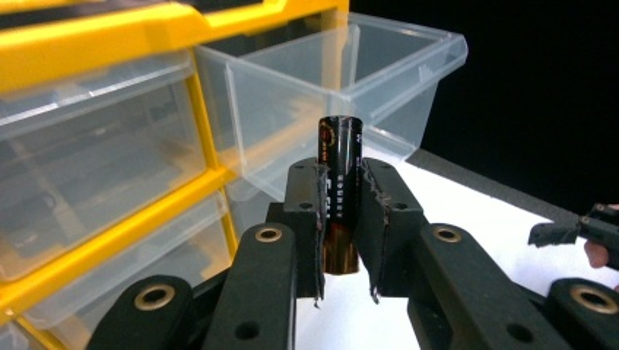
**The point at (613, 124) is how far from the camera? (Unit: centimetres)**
approximately 93.2 centimetres

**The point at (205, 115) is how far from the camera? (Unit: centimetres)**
approximately 18.7 centimetres

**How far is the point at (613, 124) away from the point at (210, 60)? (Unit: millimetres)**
approximately 1232 millimetres

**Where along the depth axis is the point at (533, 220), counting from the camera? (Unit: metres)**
approximately 0.466 metres

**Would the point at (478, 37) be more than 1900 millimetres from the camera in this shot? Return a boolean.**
false

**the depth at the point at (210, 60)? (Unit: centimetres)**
approximately 16.1 centimetres

